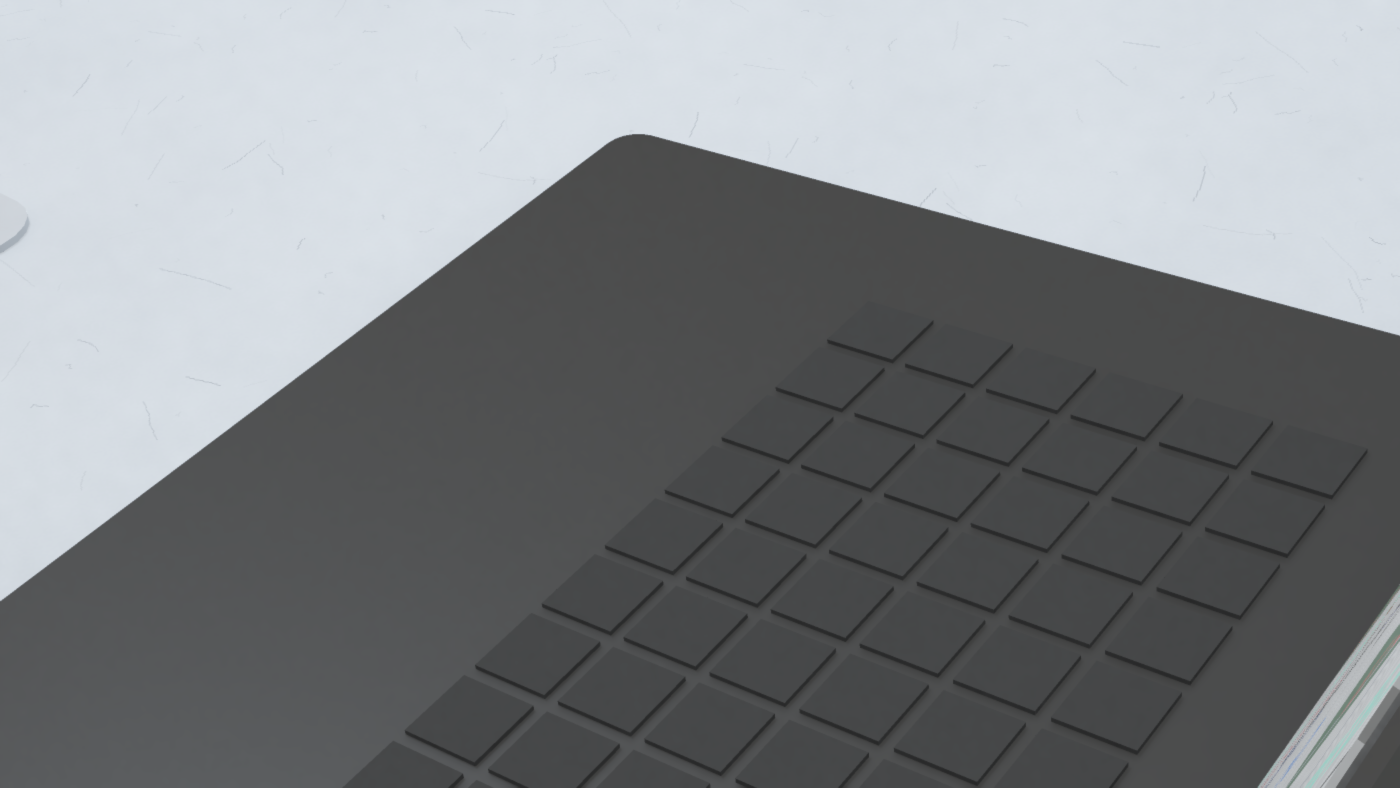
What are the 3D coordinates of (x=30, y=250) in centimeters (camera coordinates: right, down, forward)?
(-16.5, -3.5, 58.9)

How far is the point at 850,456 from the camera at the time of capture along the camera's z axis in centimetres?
46.4

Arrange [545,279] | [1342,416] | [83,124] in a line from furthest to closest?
[83,124], [545,279], [1342,416]

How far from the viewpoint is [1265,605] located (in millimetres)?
418

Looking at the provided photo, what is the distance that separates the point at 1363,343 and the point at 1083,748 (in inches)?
5.07

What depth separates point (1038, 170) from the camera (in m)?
0.568

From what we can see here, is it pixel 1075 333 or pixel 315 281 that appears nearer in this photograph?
pixel 1075 333

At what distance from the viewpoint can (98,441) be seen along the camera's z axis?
519mm

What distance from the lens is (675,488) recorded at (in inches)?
18.18

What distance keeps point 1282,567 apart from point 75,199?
12.95 inches

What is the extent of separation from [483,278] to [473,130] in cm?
9.2

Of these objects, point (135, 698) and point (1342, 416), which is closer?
point (135, 698)

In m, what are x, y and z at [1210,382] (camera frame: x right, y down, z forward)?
(0.101, -0.002, 0.472)

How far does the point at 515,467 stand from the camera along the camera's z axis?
18.69 inches

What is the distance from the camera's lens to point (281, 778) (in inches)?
16.13

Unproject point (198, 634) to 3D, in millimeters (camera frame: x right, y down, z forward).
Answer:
(-93, 45, 443)

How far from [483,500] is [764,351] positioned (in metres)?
0.070

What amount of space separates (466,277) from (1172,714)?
0.204 meters

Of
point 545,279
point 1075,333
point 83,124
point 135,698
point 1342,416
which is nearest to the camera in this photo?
point 135,698

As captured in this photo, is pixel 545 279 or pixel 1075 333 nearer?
pixel 1075 333

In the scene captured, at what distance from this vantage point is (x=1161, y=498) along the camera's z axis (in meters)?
0.443

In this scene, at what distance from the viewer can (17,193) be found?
0.614 metres

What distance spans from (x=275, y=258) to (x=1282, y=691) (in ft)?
0.906
